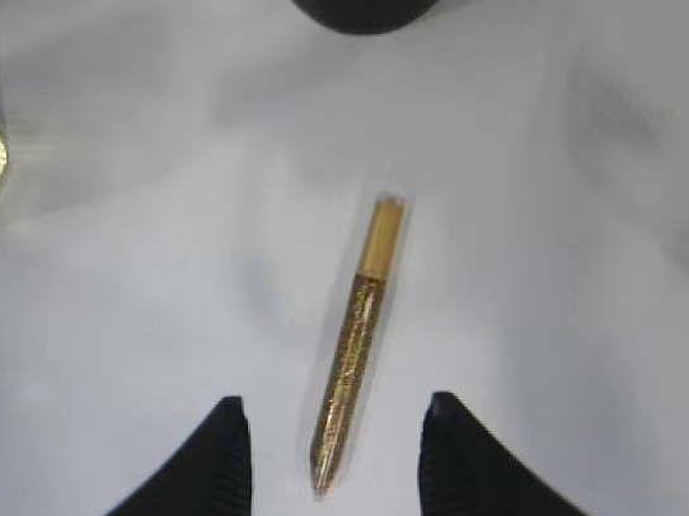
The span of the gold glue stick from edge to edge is 0.6 inches.
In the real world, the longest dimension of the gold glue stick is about 5.1 inches.
